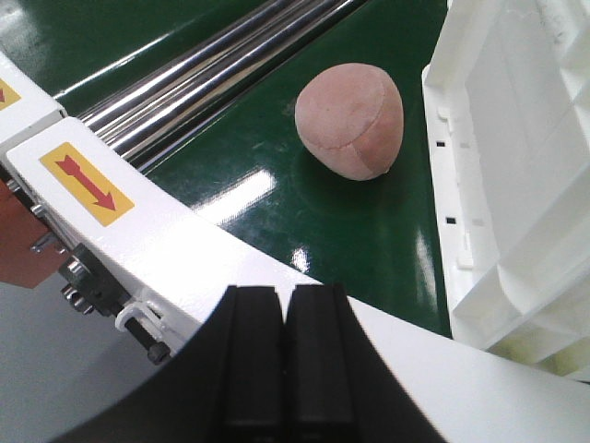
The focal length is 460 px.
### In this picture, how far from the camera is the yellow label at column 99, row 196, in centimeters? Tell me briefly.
The camera sees the yellow label at column 99, row 196 at a depth of 32.5 cm.

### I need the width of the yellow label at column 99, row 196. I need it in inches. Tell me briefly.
Measured across, the yellow label at column 99, row 196 comes to 1.0 in.

